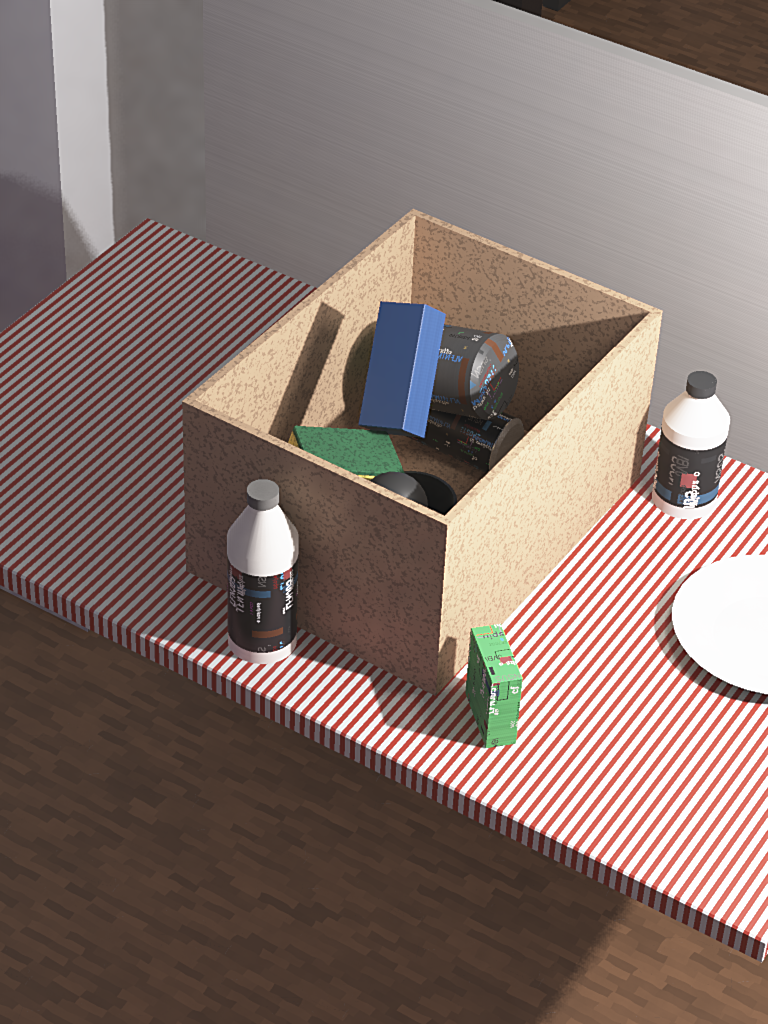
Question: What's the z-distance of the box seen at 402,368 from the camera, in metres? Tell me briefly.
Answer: Looks like 2.42 meters.

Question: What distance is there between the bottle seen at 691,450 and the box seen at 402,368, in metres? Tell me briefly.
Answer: About 0.32 meters, straight-line.

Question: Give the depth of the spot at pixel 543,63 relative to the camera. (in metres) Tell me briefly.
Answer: Roughly 2.68 meters.

